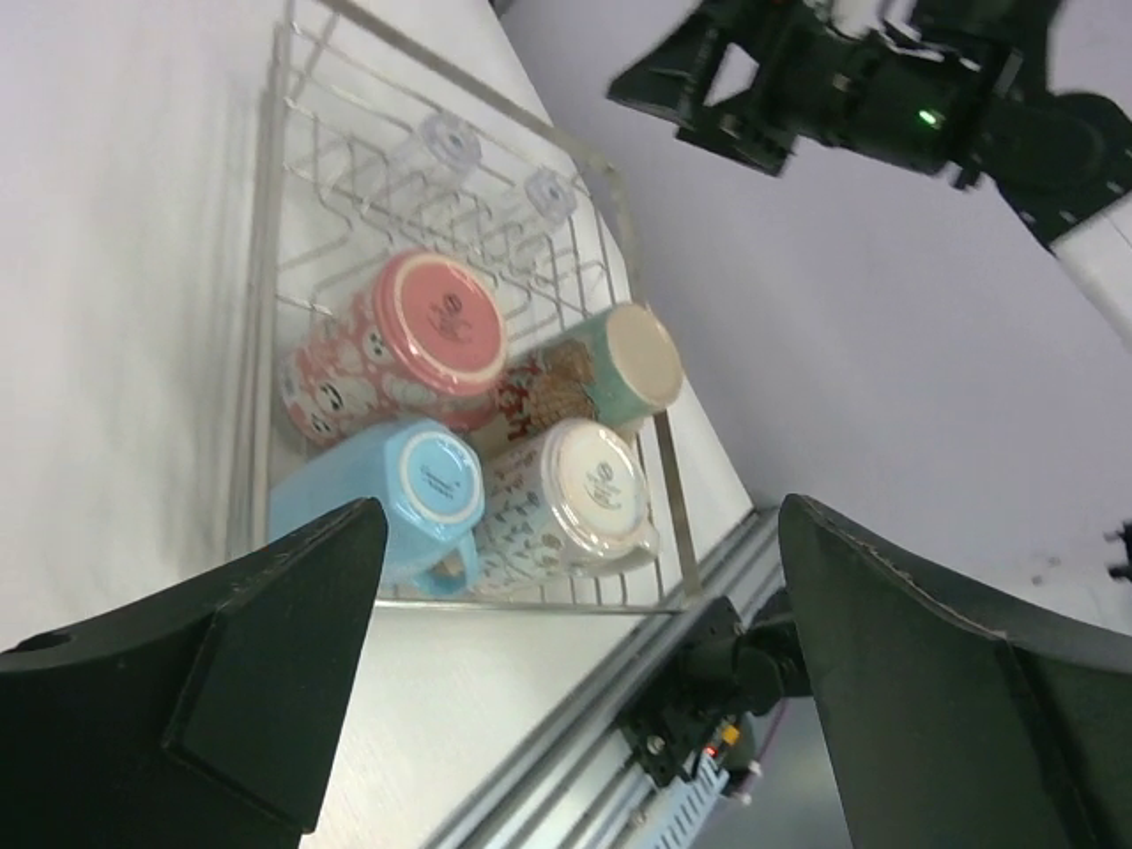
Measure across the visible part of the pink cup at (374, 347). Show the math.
True span ≈ 12.8 cm
Edge pixels: (287, 356), (504, 334)
Apparent span = sqrt((504 - 287)^2 + (356 - 334)^2) = 218 px
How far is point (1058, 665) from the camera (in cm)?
6.2
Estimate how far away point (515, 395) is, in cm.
47.4
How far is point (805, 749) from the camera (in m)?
0.696
